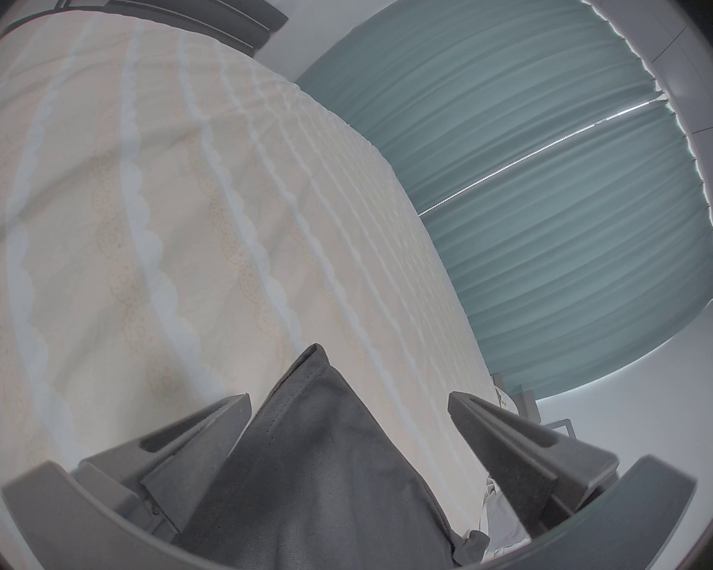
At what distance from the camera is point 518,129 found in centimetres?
94.6

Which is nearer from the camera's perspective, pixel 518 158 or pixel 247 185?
pixel 247 185

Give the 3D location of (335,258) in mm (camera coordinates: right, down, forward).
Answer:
(-24, -31, 251)

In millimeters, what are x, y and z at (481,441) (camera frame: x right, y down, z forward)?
(49, 60, 65)

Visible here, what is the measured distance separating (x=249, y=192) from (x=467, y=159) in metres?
1.420

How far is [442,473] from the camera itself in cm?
25.2

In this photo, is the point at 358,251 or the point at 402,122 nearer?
the point at 358,251

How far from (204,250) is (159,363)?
0.076 meters

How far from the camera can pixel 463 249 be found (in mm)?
1327

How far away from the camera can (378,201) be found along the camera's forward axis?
0.525m

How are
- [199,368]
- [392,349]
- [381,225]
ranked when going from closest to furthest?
[199,368]
[392,349]
[381,225]

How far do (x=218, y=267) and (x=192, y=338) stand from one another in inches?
2.01

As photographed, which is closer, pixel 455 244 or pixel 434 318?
pixel 434 318

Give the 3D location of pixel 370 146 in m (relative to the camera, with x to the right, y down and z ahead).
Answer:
(0.065, -0.596, 0.841)

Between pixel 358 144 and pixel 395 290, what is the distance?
0.585m

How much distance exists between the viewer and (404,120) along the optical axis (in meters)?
1.212

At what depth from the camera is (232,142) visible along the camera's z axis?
181 millimetres

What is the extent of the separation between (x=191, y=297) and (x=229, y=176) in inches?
4.73

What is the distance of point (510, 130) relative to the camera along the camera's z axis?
968 mm

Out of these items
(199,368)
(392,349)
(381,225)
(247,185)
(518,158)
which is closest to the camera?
(199,368)

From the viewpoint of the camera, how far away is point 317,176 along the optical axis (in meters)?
0.304

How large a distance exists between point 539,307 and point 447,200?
0.956m

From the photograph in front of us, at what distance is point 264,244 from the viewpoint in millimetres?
170
